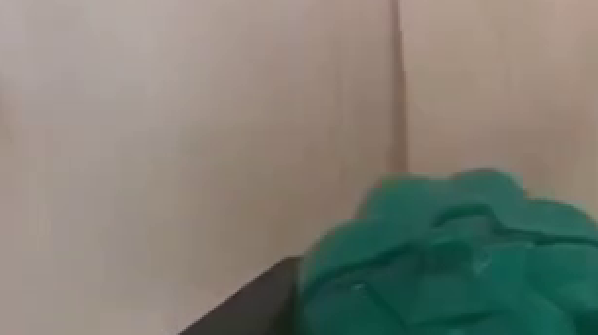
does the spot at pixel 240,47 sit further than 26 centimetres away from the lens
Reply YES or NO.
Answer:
NO
